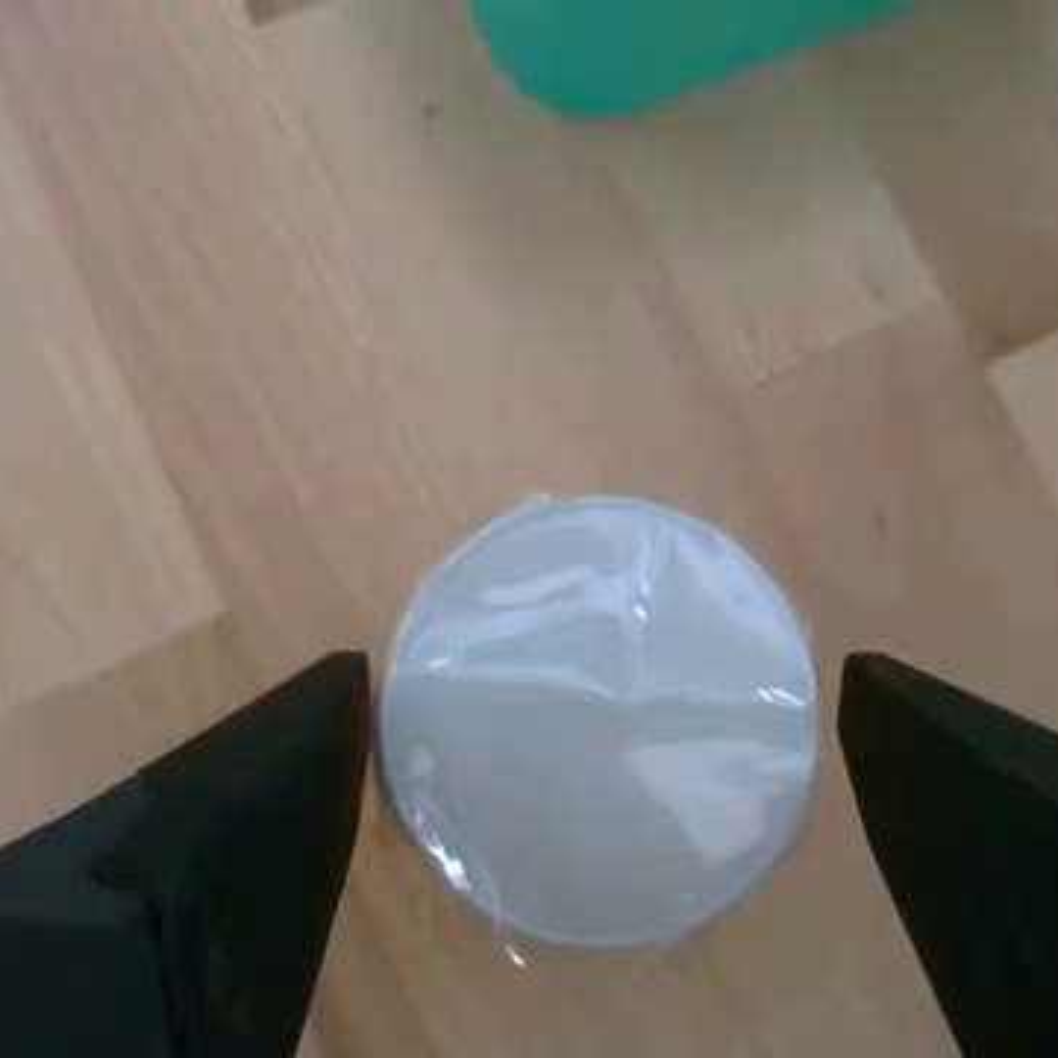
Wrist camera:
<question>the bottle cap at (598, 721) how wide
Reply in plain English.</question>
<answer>I'd estimate 4.5 cm.</answer>
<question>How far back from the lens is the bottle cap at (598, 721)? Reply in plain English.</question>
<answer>I'd say 9.5 cm.</answer>
